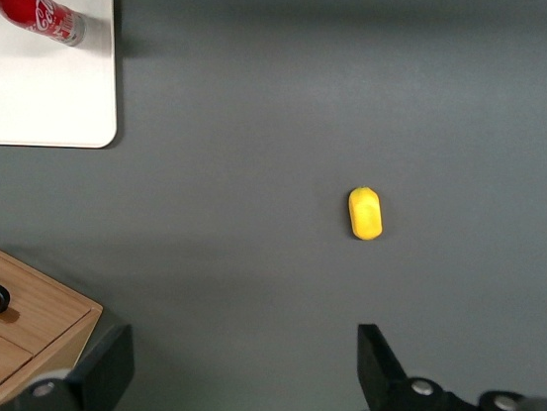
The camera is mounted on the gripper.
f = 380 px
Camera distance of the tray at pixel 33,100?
About 0.597 metres
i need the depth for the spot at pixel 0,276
About 0.588 metres
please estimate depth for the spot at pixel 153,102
About 0.594 metres
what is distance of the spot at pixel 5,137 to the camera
About 0.609 metres
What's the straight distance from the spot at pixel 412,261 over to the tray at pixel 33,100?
About 0.668 metres
